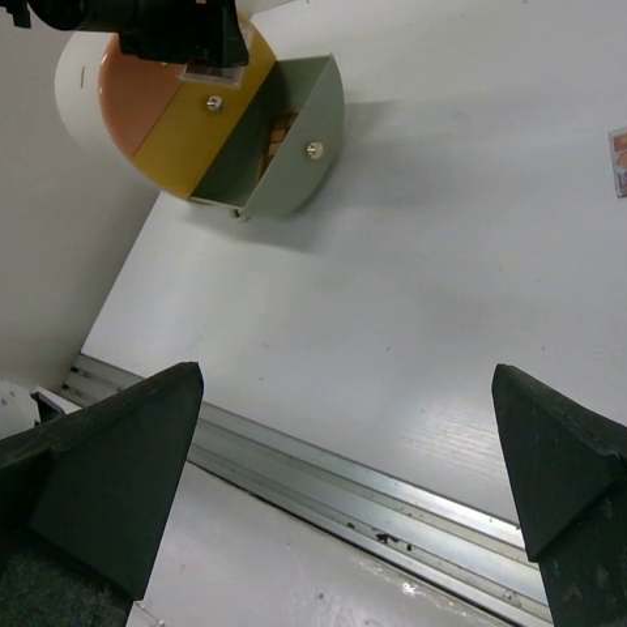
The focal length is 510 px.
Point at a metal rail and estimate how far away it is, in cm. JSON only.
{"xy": [366, 503], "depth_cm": 45.2}
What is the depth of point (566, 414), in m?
0.103
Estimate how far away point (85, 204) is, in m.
0.840
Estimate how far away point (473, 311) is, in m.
0.463
